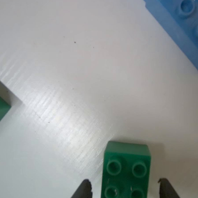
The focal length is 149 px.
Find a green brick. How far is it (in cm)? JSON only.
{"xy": [124, 195], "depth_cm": 9.5}
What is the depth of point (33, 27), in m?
0.112
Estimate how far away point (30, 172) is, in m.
0.121
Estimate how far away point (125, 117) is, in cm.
11.9
